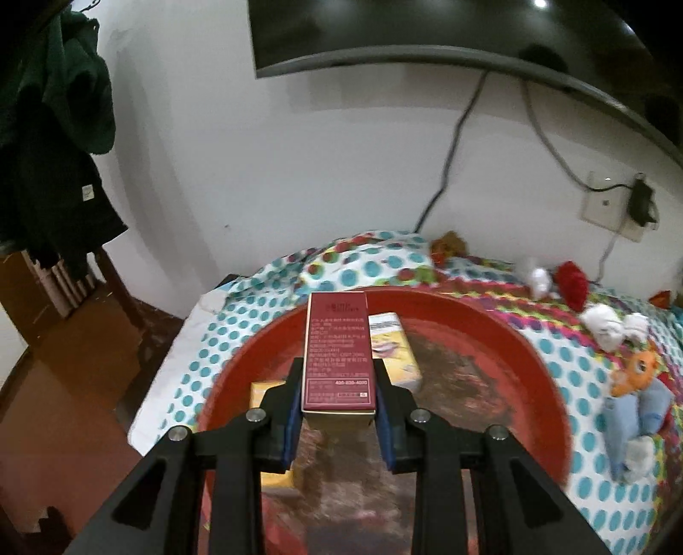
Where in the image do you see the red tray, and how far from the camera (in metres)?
(534, 354), 0.204 metres

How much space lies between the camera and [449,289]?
1.120 ft

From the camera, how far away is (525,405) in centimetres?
19.8

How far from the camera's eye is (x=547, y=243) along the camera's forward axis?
1.110 feet

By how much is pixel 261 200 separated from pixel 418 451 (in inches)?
21.54

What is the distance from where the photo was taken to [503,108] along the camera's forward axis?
0.246 metres

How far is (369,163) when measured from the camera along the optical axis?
1.280ft

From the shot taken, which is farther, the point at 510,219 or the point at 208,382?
the point at 208,382

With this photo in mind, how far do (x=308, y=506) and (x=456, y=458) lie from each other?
174mm

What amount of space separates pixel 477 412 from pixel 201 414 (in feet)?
0.824

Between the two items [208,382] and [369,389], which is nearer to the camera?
[369,389]

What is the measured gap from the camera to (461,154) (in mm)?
323

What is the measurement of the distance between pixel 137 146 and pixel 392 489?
960mm

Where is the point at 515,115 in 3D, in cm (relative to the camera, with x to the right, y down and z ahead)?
(25.5, -25.8, 24.4)

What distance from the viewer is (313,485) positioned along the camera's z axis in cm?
17.3

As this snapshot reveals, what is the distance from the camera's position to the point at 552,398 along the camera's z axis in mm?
170

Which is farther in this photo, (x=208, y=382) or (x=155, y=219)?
(x=155, y=219)

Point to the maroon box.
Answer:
(337, 354)

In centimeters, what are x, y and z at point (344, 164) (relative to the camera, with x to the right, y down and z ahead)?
(1.3, -22.1, 40.6)
